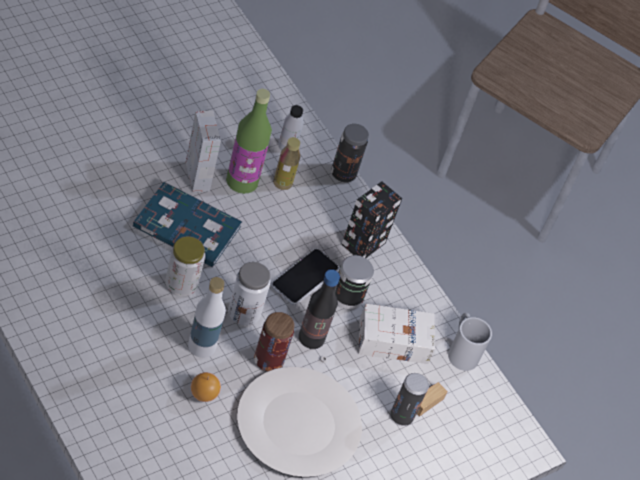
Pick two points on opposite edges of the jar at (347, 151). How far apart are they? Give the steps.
Real size ≈ 6.3 cm
Edge pixels: (337, 148), (362, 157)
Apparent size = √((362 - 337)² + (157 - 148)²) = 27 px
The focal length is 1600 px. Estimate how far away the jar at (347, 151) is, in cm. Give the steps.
Distance = focal length × real size / apparent size = 1600 × 6.3 / 27 = 373.3 cm
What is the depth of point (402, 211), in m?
4.966
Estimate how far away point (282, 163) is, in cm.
365.6
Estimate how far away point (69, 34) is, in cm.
389.2
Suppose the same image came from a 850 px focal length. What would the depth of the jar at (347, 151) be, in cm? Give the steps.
Distance = focal length × real size / apparent size = 850 × 6.3 / 27 = 198.3 cm
